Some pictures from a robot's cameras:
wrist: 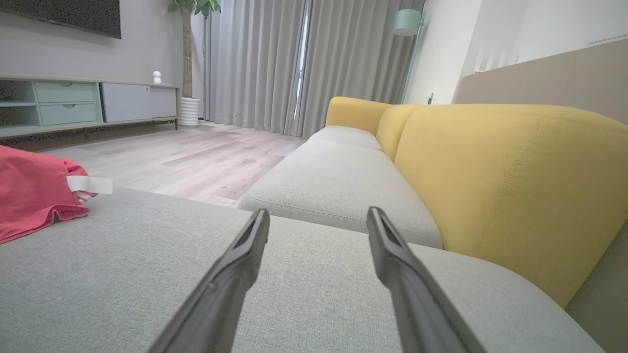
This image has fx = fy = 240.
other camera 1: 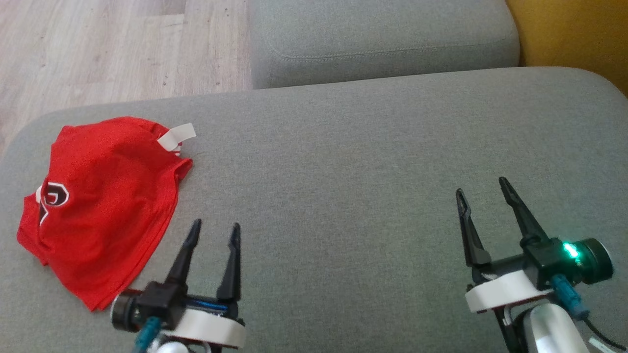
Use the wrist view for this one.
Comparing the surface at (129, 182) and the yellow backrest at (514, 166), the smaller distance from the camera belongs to the yellow backrest at (514, 166).
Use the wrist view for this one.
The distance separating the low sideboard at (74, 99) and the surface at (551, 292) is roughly 2.74 meters.
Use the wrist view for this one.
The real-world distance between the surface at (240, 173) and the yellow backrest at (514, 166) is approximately 1.59 meters.
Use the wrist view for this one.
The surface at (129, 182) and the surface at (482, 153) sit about 1.66 meters from each other.
